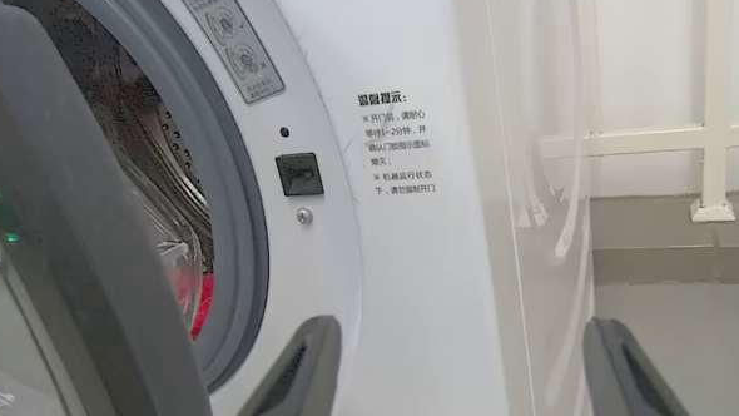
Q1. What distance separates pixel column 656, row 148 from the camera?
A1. 100.4 cm or so.

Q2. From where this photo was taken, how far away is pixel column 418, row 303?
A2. 29.9 cm or so.

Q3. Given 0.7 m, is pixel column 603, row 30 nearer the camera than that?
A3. No.

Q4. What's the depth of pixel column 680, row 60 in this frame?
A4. Approximately 98.3 cm.

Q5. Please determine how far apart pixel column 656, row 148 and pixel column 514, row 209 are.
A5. Straight line: 81.4 cm.

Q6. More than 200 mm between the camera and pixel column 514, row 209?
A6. Yes.

